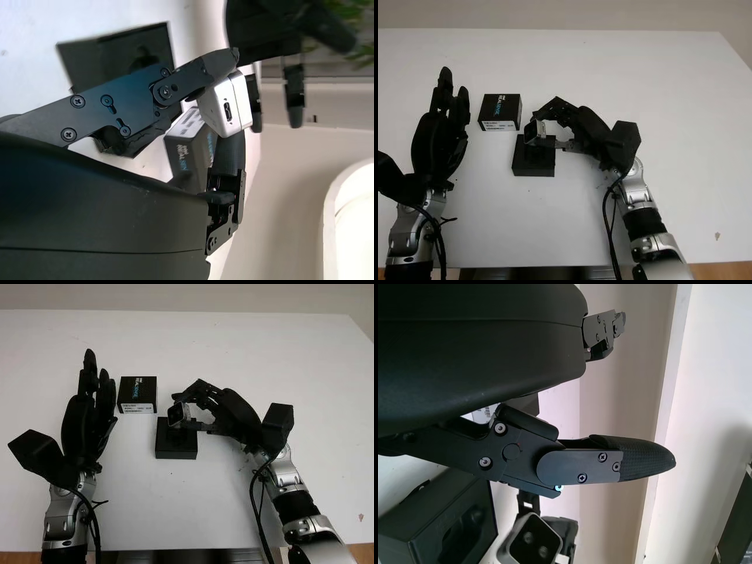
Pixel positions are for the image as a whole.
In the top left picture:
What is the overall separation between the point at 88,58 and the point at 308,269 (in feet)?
2.540

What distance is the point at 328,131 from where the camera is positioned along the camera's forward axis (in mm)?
1231

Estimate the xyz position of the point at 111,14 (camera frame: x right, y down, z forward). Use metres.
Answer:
(-0.068, -0.107, 0.192)

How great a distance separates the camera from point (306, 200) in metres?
0.862

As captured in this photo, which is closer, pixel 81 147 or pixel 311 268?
pixel 81 147

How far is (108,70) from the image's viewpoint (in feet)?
0.492

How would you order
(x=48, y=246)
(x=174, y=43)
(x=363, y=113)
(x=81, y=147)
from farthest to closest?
1. (x=363, y=113)
2. (x=174, y=43)
3. (x=81, y=147)
4. (x=48, y=246)

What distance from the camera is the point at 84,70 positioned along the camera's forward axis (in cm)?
15.4

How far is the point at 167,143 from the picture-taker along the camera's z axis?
0.952ft

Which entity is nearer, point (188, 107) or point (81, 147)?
point (81, 147)

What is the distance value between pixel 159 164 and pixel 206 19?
24.0 centimetres

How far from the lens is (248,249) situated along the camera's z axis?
70.1cm

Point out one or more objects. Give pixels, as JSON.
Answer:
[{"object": "small port", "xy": [228, 112]}]

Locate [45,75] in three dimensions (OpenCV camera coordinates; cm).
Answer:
(-9.7, -4.3, 15.0)

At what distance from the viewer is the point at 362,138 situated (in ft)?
3.821

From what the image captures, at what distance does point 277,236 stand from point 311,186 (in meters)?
0.297

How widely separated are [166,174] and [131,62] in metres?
0.171

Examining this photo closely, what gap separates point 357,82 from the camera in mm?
1765
